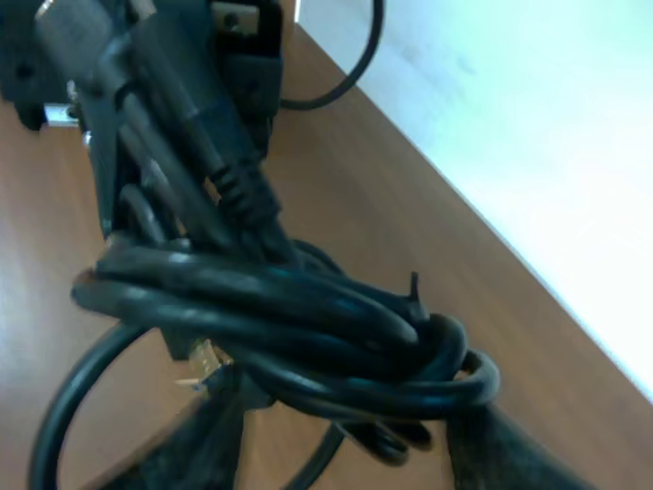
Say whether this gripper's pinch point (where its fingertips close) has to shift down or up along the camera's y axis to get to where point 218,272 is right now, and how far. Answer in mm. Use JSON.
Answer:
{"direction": "up", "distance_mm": 30}

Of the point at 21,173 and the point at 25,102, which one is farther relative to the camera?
the point at 21,173

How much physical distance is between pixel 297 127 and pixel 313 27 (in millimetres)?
338

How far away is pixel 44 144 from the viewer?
634mm

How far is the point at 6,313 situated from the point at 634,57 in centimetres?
69.3

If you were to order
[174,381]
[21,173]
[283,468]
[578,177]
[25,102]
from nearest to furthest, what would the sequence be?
[25,102] → [283,468] → [174,381] → [578,177] → [21,173]

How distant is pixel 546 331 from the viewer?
554mm

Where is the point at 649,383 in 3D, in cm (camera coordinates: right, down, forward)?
(38.7, 16.6, 50.5)

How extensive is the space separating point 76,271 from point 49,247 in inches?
2.02

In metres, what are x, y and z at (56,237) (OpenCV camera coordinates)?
(-0.318, -0.009, 0.537)

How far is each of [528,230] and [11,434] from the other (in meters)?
0.624

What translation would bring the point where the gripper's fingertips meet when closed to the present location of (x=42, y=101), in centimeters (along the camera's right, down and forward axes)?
(-11.7, -9.1, 8.4)

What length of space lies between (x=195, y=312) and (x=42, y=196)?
60.3cm

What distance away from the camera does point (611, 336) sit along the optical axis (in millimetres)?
534

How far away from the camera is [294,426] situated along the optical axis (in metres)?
0.434

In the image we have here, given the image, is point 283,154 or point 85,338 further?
point 283,154

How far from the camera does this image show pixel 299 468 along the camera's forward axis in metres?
0.409

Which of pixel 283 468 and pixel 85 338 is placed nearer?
pixel 283 468

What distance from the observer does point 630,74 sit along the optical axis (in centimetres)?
43.5

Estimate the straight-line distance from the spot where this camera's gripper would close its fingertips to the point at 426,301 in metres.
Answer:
0.482

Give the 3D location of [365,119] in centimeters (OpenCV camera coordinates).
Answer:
(7.2, -23.1, 80.7)

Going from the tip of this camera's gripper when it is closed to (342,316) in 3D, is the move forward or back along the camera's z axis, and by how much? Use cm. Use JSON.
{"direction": "back", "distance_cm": 2.0}

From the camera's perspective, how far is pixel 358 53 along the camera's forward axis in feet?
2.762

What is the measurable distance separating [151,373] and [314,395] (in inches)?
16.57

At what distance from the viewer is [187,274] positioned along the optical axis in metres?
0.078

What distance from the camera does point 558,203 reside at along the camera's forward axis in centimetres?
55.0

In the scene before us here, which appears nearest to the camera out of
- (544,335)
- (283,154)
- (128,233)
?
(128,233)
